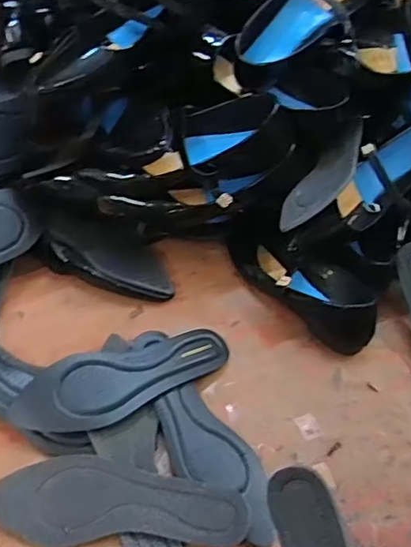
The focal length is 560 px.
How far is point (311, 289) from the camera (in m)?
0.645
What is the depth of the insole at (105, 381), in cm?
58.2
